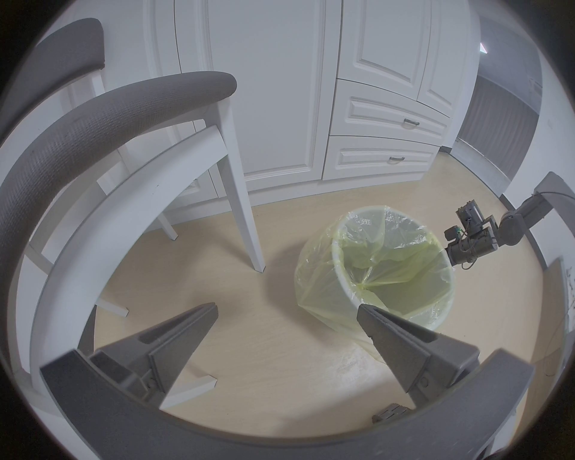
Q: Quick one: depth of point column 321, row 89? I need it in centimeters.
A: 34cm
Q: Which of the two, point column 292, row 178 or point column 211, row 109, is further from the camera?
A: point column 292, row 178
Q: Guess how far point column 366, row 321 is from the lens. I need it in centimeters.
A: 8cm
